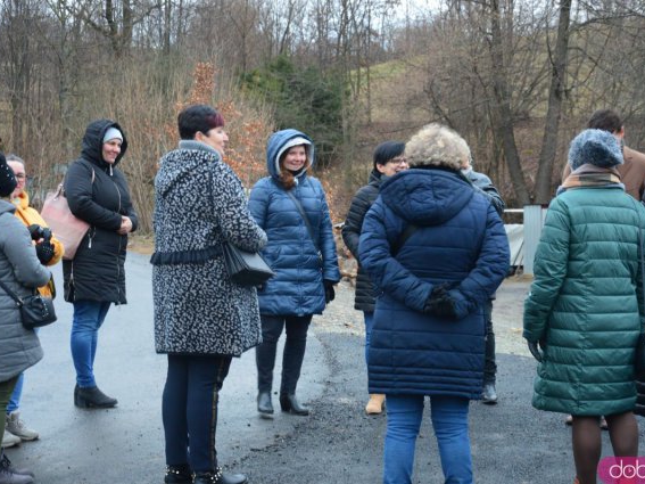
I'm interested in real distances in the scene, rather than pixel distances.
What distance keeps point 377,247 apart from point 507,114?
26.1 meters

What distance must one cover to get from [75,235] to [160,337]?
186 cm

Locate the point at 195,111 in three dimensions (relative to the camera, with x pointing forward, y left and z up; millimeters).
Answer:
(4953, 693, 712)

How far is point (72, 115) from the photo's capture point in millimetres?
26125

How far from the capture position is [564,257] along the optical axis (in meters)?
4.48

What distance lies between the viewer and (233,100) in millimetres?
23760

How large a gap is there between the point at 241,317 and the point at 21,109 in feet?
76.8

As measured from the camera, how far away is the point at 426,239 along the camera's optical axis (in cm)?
429

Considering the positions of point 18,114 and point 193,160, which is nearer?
point 193,160

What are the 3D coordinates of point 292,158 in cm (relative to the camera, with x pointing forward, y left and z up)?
(635, 21, 58)

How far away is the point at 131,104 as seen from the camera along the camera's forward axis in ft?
75.7

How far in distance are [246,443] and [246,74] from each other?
3006cm

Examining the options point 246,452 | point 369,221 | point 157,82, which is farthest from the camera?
point 157,82

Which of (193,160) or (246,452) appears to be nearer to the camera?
(193,160)

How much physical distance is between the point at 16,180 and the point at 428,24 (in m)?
27.0

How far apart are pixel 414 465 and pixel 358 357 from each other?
336cm

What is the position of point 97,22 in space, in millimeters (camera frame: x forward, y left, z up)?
(31178, 7702, 7508)

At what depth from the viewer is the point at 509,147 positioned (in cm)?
3001

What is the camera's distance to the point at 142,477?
521 centimetres

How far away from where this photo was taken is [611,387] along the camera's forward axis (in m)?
4.50

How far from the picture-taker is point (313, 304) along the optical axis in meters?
6.47

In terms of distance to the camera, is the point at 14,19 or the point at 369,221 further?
the point at 14,19

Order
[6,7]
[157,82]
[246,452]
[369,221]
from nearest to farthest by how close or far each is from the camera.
[369,221]
[246,452]
[157,82]
[6,7]
